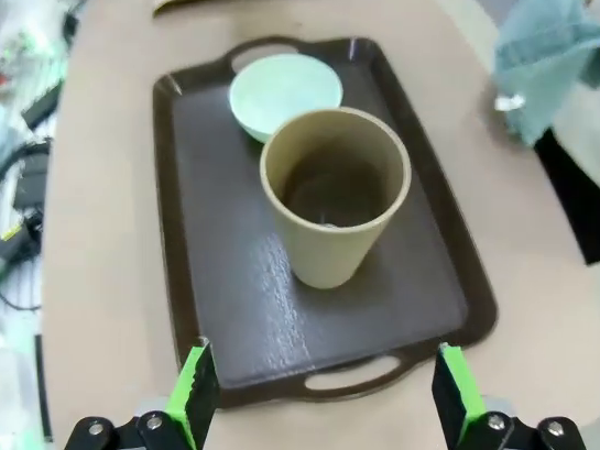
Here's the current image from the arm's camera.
What's the range from the camera to the tan cup at pixel (337,194), in cm?
around 34.6 centimeters
Along the viewing direction, how far away is pixel (280,387), in cm?
around 31.5 centimeters
Find the distance between pixel (39,287) and the camera. Report lengths in cm.
around 51.7 centimeters
How far apart are the tan cup at pixel (337,194) and pixel (362,251) in real space, point to point, in cm?
around 9.4 centimeters
